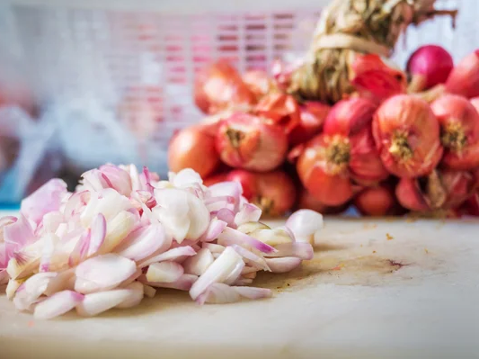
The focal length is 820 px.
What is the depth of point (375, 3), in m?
0.441
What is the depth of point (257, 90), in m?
0.482
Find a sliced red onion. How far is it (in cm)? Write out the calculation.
Position in the image: (109, 300)
Edge pixels: (76, 309), (142, 292)
Size in the image = sqrt((142 - 76)**2 + (309 - 292)**2) = 68 px
True size ~ 2.2 cm
Distance = focal length * true size / size in the image = 820 * 2.2 / 68 = 26.5 cm
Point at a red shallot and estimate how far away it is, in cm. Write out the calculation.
Position in the image: (407, 136)
Edge pixels: (395, 95), (419, 175)
Size in the image = sqrt((419 - 395)**2 + (175 - 95)**2) = 84 px
True size ~ 4.0 cm
Distance = focal length * true size / size in the image = 820 * 4.0 / 84 = 39.0 cm
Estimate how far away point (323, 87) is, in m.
0.453
